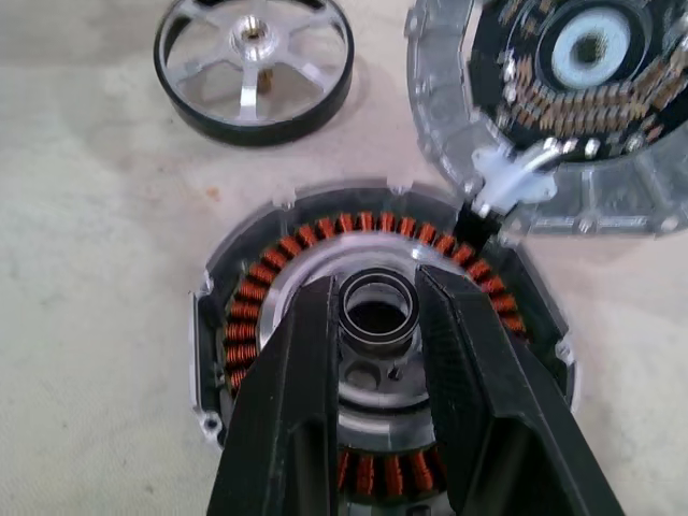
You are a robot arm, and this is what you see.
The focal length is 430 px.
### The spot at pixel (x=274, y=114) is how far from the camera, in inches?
7.5 in.

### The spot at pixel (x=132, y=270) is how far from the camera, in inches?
5.9 in.

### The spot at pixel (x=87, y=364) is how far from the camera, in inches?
5.1 in.

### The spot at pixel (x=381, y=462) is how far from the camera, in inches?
3.6 in.

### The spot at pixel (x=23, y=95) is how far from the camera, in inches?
7.9 in.

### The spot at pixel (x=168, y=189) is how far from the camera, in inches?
6.7 in.

